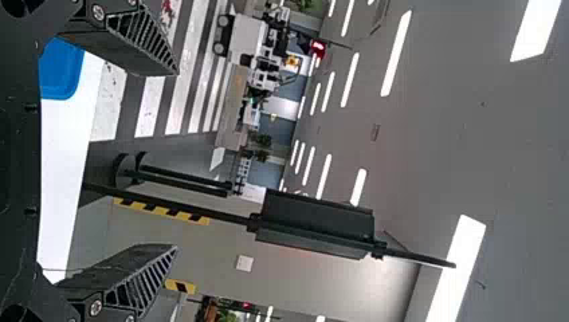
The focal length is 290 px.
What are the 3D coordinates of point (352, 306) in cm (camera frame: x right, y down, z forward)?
(57.1, 125.7, 246.2)

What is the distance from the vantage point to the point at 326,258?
241.1cm

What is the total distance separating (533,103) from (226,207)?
2275 mm

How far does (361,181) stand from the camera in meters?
4.273

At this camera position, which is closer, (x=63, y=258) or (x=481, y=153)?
(x=63, y=258)

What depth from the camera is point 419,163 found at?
9.529 ft

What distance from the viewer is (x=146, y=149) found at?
264.4cm

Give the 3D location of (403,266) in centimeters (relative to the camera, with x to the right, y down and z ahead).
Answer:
(101.3, 91.9, 247.9)

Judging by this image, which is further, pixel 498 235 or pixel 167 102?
pixel 167 102

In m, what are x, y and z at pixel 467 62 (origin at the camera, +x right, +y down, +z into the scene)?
(1.596, -0.850, 2.519)

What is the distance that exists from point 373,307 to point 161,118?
8.545ft

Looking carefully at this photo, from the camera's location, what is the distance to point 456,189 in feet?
7.515

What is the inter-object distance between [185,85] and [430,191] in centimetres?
275.9

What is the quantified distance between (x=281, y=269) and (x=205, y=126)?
3110 mm

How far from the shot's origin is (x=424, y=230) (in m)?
2.576

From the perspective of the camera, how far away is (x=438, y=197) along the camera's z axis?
2489mm

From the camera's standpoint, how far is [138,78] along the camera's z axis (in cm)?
216.0

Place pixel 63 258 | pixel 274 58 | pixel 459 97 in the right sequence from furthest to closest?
pixel 274 58 > pixel 459 97 > pixel 63 258

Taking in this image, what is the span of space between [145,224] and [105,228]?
0.920 feet

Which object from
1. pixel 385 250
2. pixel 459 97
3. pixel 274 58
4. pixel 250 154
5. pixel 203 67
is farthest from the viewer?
pixel 250 154

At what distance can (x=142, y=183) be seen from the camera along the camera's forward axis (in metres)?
2.472

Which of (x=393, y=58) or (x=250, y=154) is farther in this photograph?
(x=250, y=154)

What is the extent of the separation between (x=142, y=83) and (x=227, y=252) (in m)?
1.491
